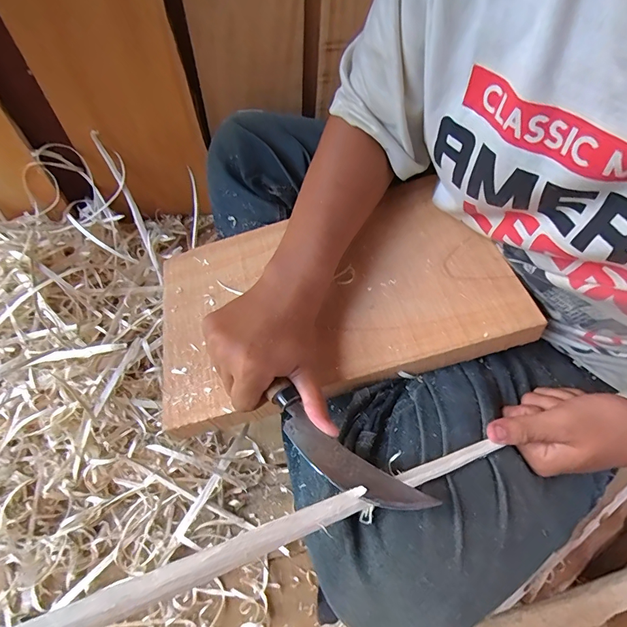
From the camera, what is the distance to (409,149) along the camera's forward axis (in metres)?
0.360

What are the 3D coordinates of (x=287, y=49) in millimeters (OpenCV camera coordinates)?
(-32, -314, 473)

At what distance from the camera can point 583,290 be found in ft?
0.924

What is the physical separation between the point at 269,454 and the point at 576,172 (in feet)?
1.354

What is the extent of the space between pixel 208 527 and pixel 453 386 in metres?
0.314

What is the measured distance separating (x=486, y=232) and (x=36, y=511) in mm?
547

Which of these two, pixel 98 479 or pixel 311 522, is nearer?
pixel 311 522

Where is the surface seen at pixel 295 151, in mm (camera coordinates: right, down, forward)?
(-20, -183, 448)

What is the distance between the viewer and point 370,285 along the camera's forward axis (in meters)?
0.370

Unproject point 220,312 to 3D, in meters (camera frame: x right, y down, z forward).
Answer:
(-0.075, -0.001, 0.320)

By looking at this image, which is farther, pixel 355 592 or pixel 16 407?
pixel 16 407

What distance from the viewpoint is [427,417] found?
0.299 metres

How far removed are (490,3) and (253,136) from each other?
11.21 inches

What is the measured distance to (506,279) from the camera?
0.348 meters

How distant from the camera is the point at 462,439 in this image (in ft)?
0.958

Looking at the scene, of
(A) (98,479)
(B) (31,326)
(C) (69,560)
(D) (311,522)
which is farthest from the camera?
(B) (31,326)

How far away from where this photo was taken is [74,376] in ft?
1.582

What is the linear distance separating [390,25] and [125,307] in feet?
1.470

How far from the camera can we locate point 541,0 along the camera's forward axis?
202 mm

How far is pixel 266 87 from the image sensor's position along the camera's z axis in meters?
0.501

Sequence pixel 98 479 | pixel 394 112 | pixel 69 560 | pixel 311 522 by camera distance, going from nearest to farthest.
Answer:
pixel 311 522
pixel 394 112
pixel 69 560
pixel 98 479

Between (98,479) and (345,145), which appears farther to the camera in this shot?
(98,479)

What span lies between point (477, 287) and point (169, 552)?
0.412 metres
